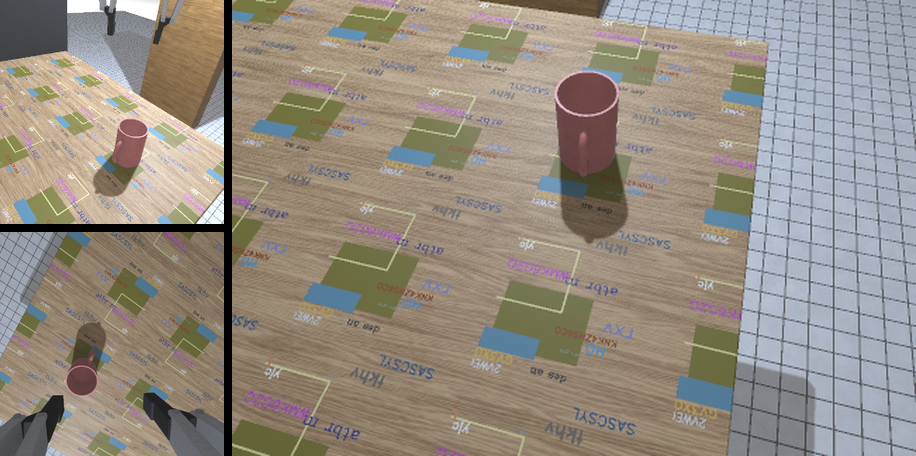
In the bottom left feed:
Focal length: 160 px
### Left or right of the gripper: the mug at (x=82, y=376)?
left

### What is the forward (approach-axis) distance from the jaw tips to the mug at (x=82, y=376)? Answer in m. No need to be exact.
0.34

